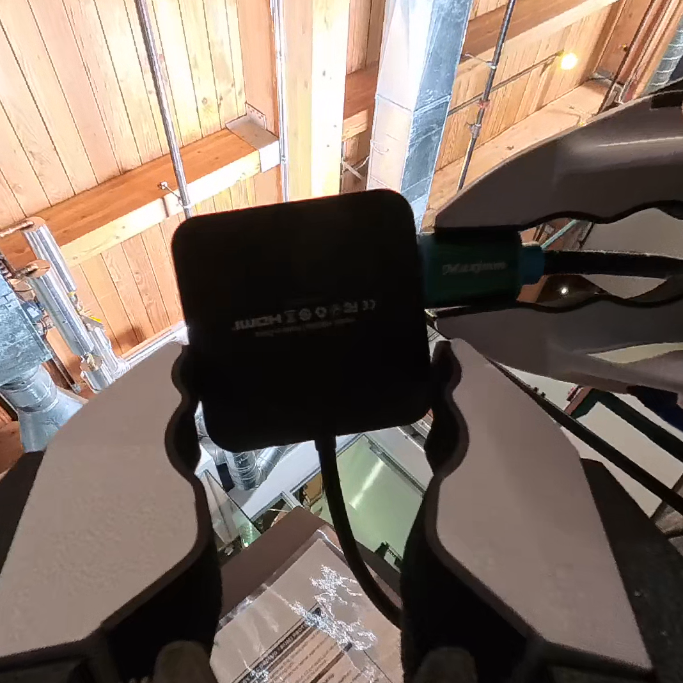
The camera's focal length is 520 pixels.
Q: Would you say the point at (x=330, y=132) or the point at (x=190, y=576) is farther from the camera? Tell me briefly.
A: The point at (x=330, y=132), I'd say.
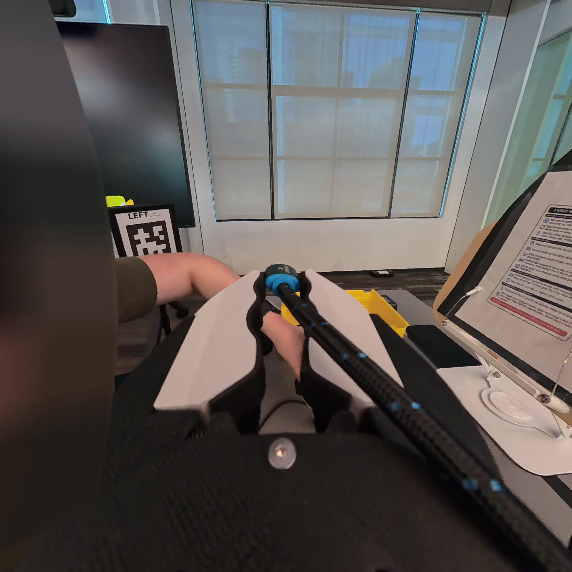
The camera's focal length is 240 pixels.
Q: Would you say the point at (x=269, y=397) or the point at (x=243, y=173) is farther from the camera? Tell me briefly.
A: The point at (x=243, y=173), I'd say.
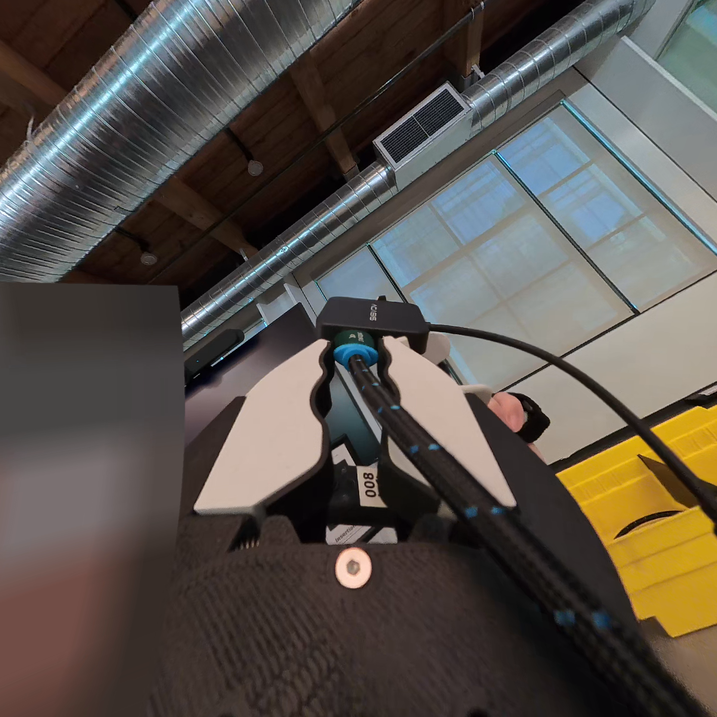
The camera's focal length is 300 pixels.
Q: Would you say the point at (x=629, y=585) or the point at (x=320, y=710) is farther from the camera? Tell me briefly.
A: The point at (x=629, y=585), I'd say.
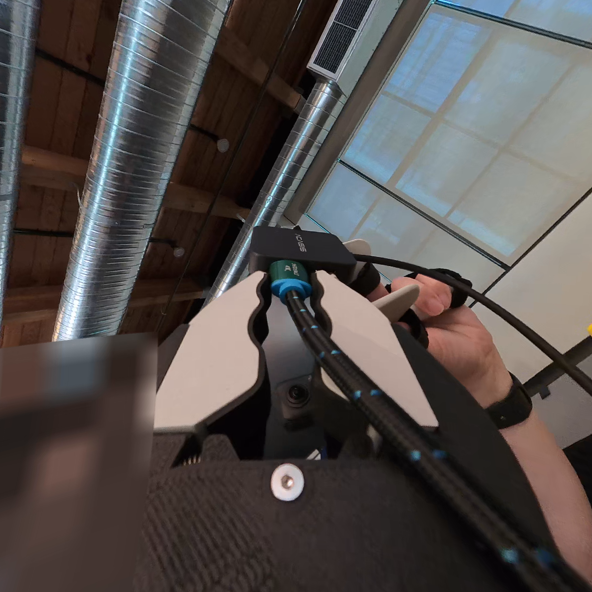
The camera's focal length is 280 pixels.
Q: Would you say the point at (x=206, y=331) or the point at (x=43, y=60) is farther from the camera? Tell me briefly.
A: The point at (x=43, y=60), I'd say.
